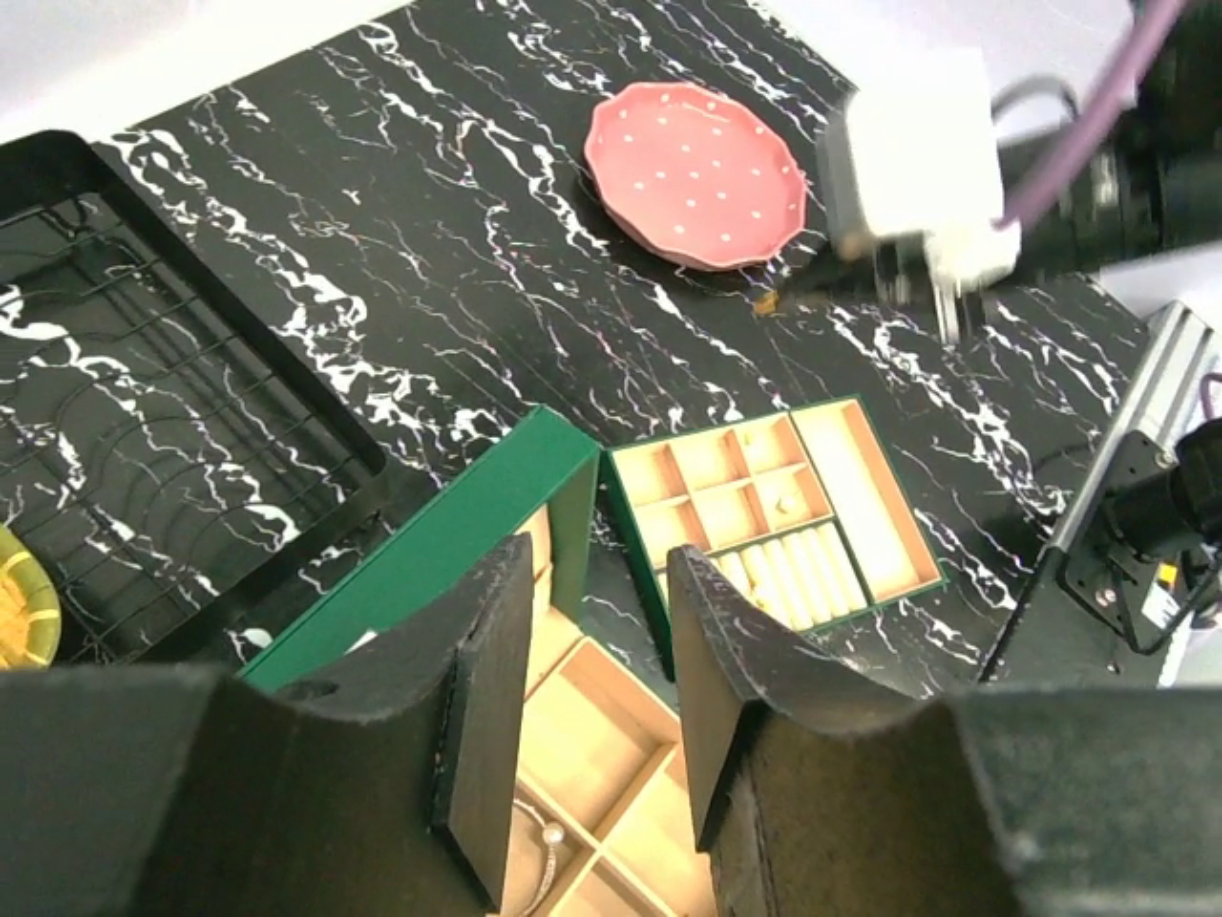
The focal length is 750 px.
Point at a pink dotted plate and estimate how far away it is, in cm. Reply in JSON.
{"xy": [694, 172], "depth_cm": 63.7}
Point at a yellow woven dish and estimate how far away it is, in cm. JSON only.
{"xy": [27, 593], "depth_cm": 34.3}
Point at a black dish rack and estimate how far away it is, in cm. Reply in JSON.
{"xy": [184, 467], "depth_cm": 43.6}
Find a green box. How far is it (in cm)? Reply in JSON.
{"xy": [787, 459], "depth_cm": 54.6}
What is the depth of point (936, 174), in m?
0.216
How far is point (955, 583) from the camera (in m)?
0.559
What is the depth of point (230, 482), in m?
0.440
